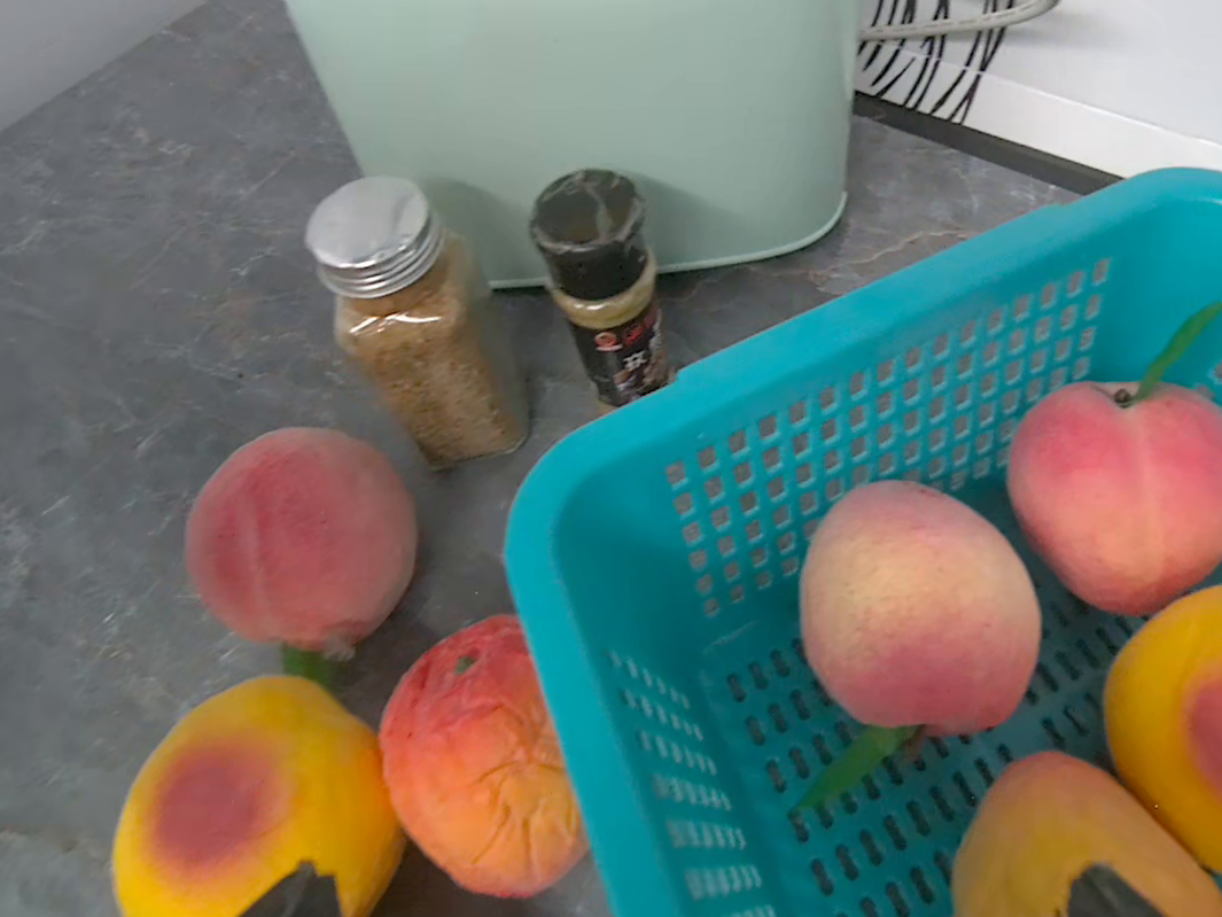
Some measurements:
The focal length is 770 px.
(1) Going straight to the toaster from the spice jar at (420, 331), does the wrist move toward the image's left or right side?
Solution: right
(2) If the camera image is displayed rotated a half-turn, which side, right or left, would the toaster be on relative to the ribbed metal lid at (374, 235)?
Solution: left
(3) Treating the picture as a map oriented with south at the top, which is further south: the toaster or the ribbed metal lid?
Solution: the toaster
